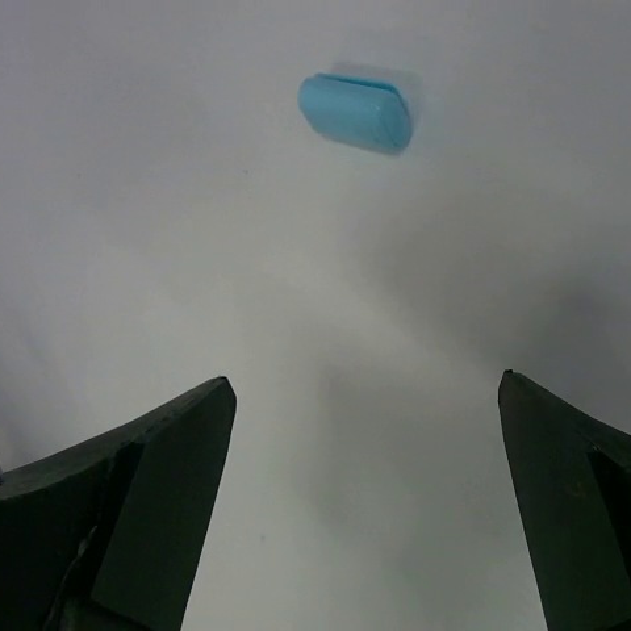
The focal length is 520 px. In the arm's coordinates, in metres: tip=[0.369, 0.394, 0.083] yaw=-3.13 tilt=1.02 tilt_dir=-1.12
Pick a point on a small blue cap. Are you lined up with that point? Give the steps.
Small blue cap: at (362, 112)
Going straight down, the gripper lands at: (445, 372)
Error right in the image ~ -0.020 m
Error up in the image ~ 0.092 m
Image right, in the arm's axes = (cos(yaw), sin(yaw)) = (cos(-3.13), sin(-3.13)) = (-1.000, -0.012)
Image up, in the arm's axes = (-sin(yaw), cos(yaw)) = (0.012, -1.000)
Move = error right * image right + error up * image up = -0.020 * (-1.000, -0.012) + 0.092 * (0.012, -1.000) = (0.021, -0.092) m
Goal = tip + move = (0.369, 0.394) + (0.021, -0.092) = (0.390, 0.302) m
Length of the move = sqrt(0.021**2 + (-0.092)**2) = 0.094 m
Lined up (within 0.02 m)? 0.094 >= 0.02, so no
